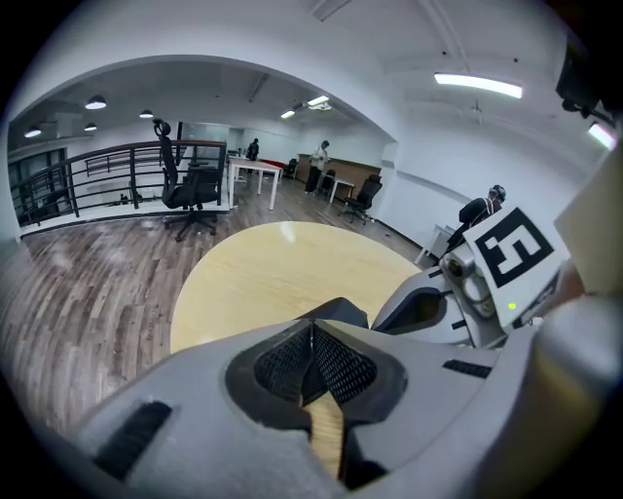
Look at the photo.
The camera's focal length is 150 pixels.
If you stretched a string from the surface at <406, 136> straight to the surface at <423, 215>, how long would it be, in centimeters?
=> Roughly 206.2 cm in a straight line.
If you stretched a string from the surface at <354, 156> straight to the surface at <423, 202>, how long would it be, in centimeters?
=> Roughly 253.2 cm in a straight line.
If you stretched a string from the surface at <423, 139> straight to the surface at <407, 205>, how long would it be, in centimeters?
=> Roughly 166.6 cm in a straight line.
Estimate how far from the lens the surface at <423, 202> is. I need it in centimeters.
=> Roughly 283.3 cm.
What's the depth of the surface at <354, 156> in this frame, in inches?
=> About 161.1 in from the camera.
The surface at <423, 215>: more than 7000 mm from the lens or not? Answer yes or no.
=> no
